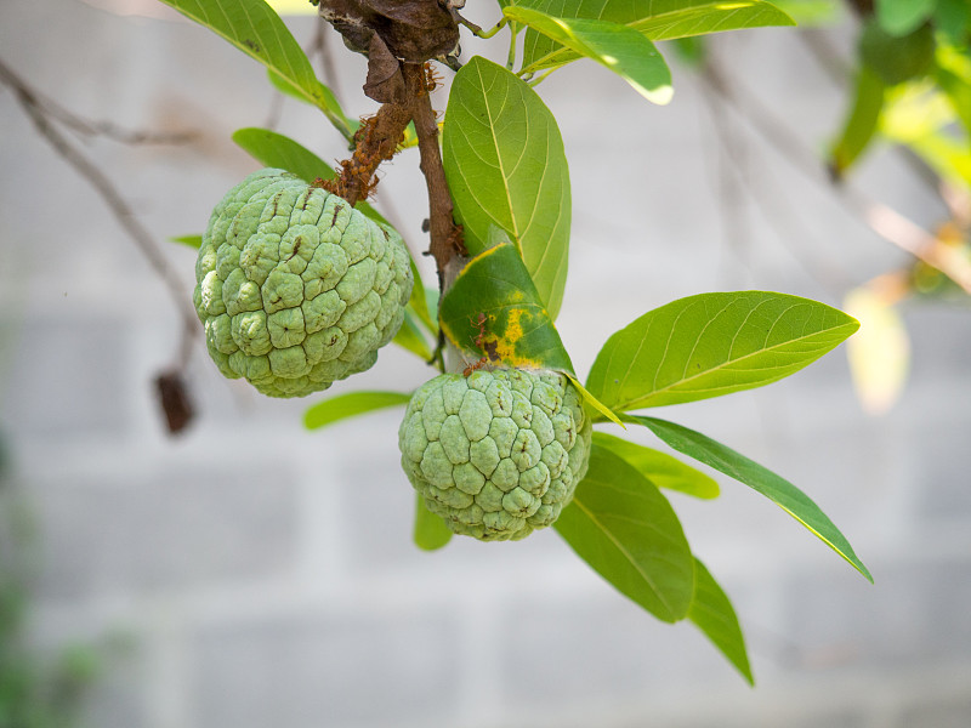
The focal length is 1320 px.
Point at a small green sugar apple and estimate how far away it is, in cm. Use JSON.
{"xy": [297, 285], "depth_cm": 38.7}
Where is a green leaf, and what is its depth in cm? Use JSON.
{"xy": [713, 347], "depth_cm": 42.8}
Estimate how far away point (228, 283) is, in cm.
39.2
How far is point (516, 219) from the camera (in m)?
0.43
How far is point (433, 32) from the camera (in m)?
0.39
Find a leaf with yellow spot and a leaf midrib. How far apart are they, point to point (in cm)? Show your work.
Leaf with yellow spot: pixel (501, 314), depth ≈ 41.4 cm
Leaf midrib: pixel (715, 369), depth ≈ 43.3 cm
Offset across the image ≈ 7.3 cm
Depth offset = 43.3 - 41.4 = 1.9 cm
Distance = √(offset across the image² + depth offset²) = √(7.3² + 1.9²) = 7.5 cm
